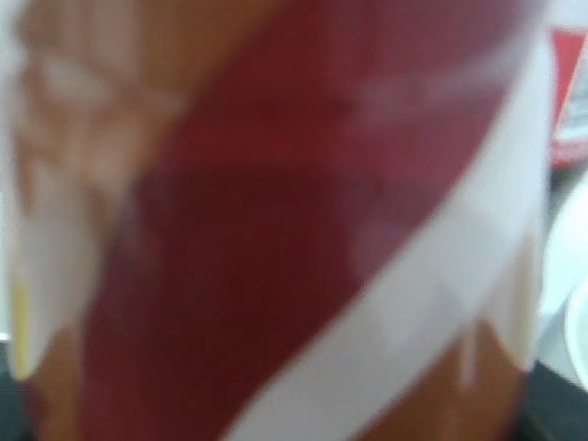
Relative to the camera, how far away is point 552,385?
0.262 ft

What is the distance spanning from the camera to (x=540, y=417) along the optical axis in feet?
0.233

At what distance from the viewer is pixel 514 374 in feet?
0.269

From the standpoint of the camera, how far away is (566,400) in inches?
2.97

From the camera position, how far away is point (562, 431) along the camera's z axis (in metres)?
0.068

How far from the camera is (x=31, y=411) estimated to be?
0.073 meters

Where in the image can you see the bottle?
[278, 223]

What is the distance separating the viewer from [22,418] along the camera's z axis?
0.071m
